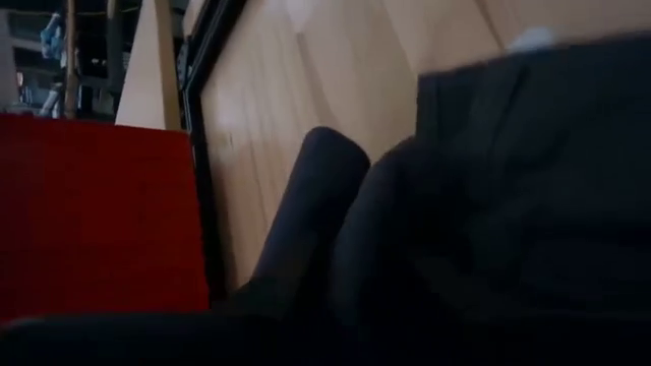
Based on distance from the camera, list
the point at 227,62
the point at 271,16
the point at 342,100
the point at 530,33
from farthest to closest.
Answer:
the point at 227,62
the point at 271,16
the point at 342,100
the point at 530,33

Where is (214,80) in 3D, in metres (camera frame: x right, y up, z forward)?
(-0.164, 0.152, 0.474)

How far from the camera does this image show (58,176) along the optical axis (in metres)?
0.311

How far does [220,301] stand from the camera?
40.3 centimetres

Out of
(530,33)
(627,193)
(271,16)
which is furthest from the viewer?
(271,16)

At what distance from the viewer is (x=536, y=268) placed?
0.124 meters

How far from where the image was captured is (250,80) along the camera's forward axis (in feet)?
1.238

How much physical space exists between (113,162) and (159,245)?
0.332ft

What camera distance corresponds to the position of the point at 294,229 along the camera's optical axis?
10.1cm

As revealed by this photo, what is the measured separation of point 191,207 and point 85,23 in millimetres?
3525

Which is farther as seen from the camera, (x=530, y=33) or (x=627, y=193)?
(x=530, y=33)

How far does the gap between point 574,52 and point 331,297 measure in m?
0.127

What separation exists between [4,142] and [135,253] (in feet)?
0.491

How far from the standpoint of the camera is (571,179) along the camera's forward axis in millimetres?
121

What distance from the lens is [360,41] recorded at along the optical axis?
23.5 centimetres

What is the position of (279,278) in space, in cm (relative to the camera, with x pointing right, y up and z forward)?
(-1.0, -1.9, 6.9)

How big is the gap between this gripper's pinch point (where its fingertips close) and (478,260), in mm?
58

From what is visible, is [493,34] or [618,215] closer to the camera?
[618,215]

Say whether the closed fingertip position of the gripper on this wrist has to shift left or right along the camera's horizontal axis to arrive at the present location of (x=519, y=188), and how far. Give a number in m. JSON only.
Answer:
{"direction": "right", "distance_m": 0.068}

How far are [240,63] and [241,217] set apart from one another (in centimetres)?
18.7

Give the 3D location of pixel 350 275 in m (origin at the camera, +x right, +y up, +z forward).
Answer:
(0.006, -0.023, 0.084)

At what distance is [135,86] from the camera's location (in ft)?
2.470

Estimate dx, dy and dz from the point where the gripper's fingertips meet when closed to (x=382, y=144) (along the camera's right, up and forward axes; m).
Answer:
(0.026, 0.046, 0.106)

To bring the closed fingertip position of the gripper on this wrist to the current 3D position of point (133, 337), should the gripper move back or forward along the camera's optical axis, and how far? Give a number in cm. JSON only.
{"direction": "back", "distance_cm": 7.4}

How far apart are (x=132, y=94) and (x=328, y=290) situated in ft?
2.908

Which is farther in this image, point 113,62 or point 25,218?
point 113,62

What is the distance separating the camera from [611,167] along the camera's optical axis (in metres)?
0.112
